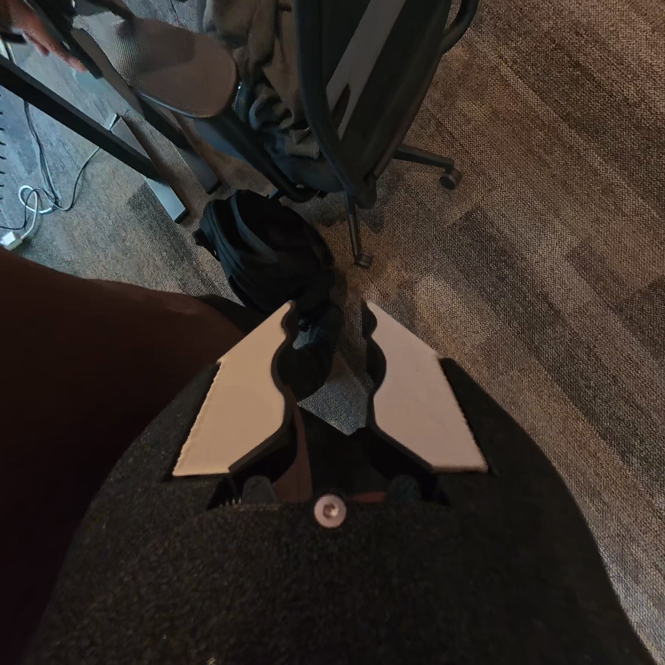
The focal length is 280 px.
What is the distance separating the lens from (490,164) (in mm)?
912

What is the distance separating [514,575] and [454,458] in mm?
23

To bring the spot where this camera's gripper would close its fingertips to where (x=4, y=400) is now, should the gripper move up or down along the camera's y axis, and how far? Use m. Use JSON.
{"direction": "down", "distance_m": 0.045}

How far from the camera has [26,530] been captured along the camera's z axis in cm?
12.2

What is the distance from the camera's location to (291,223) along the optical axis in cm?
80.9

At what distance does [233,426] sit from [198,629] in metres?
0.04

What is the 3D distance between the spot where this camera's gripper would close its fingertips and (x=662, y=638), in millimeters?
1455

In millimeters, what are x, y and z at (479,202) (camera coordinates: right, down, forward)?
(485, -429, 920)

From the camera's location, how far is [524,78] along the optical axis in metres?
0.89

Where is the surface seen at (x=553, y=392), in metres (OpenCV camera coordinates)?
(0.689, 0.187, 0.867)

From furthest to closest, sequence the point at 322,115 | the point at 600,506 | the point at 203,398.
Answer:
1. the point at 600,506
2. the point at 322,115
3. the point at 203,398

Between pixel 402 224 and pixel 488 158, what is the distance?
0.34 m

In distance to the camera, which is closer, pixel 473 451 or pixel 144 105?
pixel 473 451

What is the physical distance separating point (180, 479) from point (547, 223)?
44.91 inches

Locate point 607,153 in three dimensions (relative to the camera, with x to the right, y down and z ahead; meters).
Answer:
(0.825, -0.537, 0.838)

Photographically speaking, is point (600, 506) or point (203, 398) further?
point (600, 506)

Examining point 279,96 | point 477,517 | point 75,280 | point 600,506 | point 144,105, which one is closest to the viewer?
point 477,517

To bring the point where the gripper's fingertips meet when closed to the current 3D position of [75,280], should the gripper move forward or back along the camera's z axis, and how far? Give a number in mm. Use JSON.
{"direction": "forward", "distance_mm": 51}

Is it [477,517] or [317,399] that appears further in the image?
[317,399]

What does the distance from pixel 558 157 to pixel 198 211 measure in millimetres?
1297

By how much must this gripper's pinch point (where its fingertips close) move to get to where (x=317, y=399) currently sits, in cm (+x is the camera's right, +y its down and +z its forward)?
(-5.6, 26.5, 89.2)

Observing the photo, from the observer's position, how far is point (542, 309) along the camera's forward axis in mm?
876

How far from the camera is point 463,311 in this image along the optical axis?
0.93m

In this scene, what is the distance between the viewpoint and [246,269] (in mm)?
648

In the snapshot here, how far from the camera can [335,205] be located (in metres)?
1.03

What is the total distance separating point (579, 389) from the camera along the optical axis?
0.85 m

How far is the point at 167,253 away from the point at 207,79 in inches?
39.76
